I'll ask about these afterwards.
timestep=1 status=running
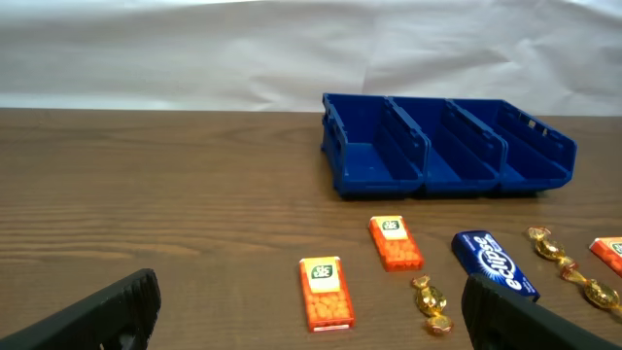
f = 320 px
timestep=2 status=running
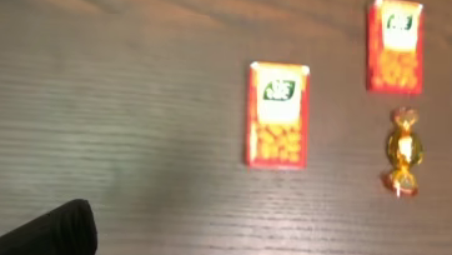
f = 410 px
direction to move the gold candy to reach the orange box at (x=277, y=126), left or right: left
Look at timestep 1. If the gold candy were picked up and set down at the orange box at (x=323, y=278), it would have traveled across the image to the left.
